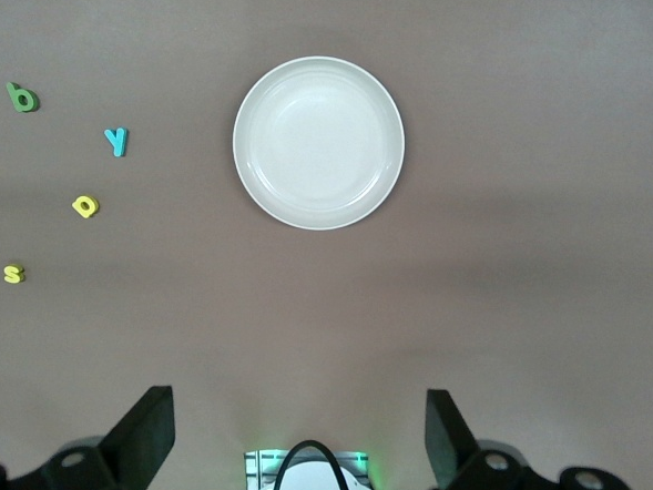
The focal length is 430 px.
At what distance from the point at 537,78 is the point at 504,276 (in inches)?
9.91

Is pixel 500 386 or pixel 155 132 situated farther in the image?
pixel 500 386

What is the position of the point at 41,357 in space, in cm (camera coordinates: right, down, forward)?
(-41.3, 16.3, 62.3)

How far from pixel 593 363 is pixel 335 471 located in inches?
16.60

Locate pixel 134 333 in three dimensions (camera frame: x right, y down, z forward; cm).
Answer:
(-27.1, 12.5, 60.8)

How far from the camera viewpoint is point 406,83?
0.49 metres

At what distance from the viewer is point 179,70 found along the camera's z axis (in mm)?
490

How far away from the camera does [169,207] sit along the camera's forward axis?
546 mm

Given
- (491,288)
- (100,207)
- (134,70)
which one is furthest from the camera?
(491,288)

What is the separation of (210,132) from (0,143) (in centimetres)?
25.6

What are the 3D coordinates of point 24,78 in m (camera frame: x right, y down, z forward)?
(-0.348, -0.193, 0.493)

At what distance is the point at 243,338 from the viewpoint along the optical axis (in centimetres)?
61.0

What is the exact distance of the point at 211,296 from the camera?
58.9 cm

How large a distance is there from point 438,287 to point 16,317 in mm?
588

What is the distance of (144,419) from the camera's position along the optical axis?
0.419 ft

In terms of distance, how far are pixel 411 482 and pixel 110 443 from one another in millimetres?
707

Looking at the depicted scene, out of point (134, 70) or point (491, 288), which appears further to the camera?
point (491, 288)

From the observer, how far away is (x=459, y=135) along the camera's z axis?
0.51m

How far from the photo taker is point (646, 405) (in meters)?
0.65

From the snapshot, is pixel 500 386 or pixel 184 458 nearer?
pixel 500 386

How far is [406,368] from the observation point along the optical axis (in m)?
0.63

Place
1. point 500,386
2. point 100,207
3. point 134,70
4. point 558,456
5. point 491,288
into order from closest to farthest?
point 134,70 → point 100,207 → point 491,288 → point 500,386 → point 558,456

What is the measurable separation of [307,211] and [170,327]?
0.858 feet
